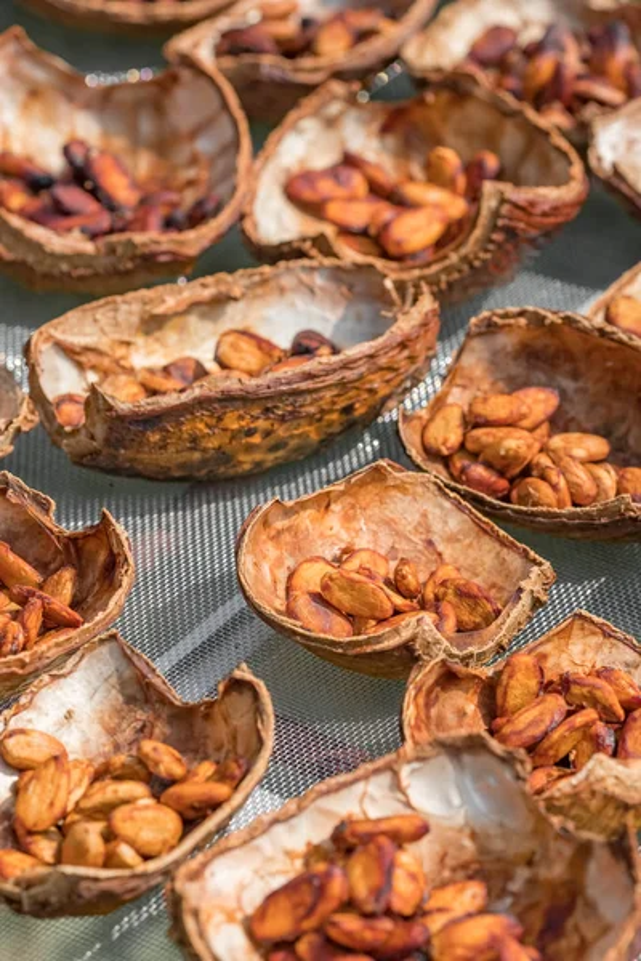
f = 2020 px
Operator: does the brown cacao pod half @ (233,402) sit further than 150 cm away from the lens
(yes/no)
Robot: no
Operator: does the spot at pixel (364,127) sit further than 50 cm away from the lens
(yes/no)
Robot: yes
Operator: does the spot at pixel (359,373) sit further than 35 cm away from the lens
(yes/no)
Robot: yes
